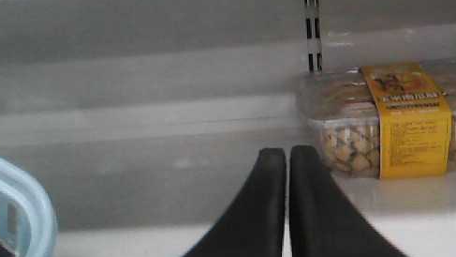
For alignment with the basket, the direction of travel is left.
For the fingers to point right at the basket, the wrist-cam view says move down.
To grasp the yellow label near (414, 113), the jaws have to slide right.
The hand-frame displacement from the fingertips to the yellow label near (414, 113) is 13.9 cm right, 14.8 cm down and 32.8 cm forward.
